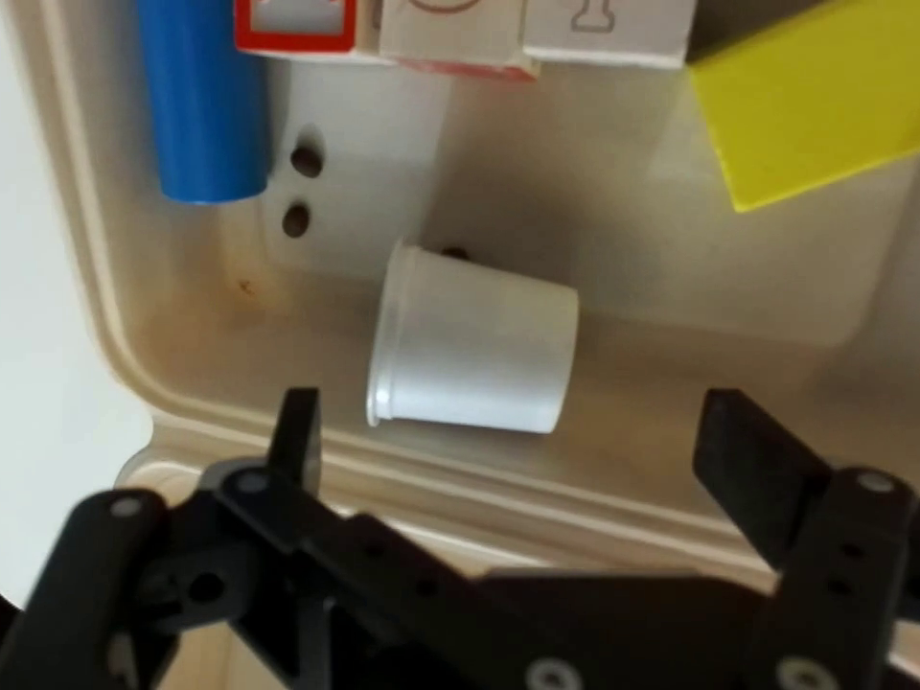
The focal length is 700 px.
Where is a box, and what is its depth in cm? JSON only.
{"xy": [601, 32], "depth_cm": 13.2}
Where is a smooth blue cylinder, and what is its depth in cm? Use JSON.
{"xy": [204, 78], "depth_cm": 17.7}
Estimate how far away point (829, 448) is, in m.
0.169
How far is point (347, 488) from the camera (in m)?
0.195
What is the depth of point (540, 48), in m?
0.136
